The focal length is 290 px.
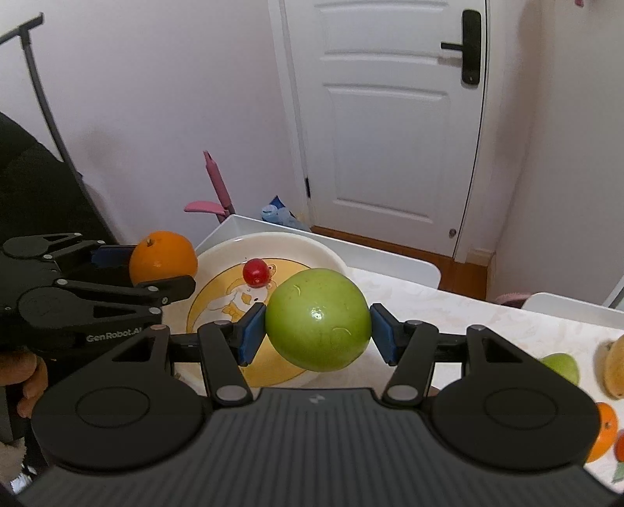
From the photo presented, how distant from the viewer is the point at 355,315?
12.0 centimetres

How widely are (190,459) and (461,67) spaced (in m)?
1.09

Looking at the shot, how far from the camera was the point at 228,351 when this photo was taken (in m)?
0.08

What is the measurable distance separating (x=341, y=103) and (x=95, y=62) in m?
0.90

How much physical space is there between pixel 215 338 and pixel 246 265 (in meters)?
0.23

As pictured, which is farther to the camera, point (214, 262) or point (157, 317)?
point (214, 262)

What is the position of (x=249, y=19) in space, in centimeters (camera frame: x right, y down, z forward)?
(-24.2, -81.2, 82.6)

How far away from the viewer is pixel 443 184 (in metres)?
1.10

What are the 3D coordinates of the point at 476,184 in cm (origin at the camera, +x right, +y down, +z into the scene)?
(64.1, -22.1, 102.1)

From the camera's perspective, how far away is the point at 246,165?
1.07m

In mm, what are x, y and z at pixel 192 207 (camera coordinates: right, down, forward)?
(-251, -66, 555)

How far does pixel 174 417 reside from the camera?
0.04 meters

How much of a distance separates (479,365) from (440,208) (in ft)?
4.05

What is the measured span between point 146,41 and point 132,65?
0.08m

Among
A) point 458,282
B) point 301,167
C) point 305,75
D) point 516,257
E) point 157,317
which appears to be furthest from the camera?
point 301,167

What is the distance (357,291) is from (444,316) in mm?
187

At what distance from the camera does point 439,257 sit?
133.0 centimetres

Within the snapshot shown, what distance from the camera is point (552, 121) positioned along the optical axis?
1.801 ft

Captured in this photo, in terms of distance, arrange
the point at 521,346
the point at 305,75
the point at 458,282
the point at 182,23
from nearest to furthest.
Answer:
1. the point at 521,346
2. the point at 182,23
3. the point at 305,75
4. the point at 458,282

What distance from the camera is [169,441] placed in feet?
0.13

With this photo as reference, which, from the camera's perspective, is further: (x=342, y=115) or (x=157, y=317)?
(x=342, y=115)

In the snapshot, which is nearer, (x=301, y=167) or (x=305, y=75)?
(x=305, y=75)

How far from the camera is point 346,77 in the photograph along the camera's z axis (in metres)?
0.99
